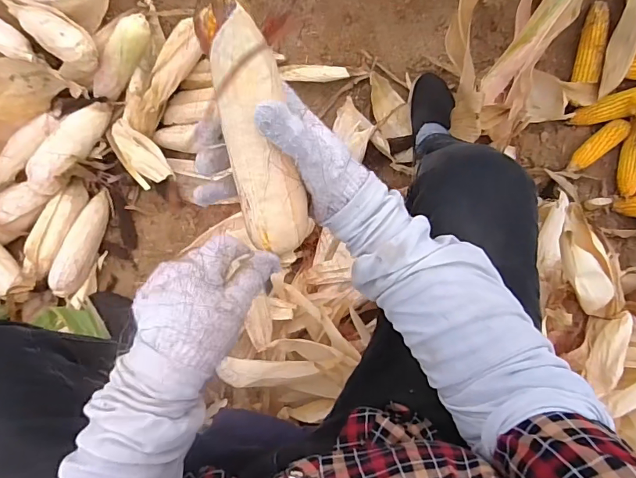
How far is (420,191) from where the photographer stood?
0.47 meters

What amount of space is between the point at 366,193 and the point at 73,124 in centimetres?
71.8

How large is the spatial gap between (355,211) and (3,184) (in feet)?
2.62

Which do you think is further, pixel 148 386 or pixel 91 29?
pixel 91 29

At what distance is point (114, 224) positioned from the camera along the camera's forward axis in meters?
0.93

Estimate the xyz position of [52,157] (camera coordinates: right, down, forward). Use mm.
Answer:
(-481, -151, 884)

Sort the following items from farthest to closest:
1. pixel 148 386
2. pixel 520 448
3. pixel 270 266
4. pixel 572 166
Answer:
pixel 572 166 > pixel 270 266 > pixel 148 386 > pixel 520 448

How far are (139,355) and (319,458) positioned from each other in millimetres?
164

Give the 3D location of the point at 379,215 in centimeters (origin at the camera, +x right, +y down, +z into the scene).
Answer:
(5.5, -2.1, 38.2)

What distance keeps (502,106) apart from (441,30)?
8.74 inches

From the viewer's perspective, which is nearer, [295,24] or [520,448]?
[520,448]

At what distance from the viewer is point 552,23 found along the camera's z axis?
741 millimetres

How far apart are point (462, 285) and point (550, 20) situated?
0.64 metres

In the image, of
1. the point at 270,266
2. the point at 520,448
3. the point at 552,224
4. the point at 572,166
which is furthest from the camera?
the point at 572,166

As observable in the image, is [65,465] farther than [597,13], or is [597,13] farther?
[597,13]

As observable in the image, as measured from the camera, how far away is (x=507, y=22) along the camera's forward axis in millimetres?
828

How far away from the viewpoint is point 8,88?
2.794 ft

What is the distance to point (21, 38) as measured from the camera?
2.983ft

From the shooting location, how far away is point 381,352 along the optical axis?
18.66 inches

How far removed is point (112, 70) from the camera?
863 mm

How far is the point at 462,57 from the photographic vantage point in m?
0.73

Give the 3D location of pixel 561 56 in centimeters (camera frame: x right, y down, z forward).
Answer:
(49.6, -37.1, 84.3)

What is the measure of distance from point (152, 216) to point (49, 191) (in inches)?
7.03
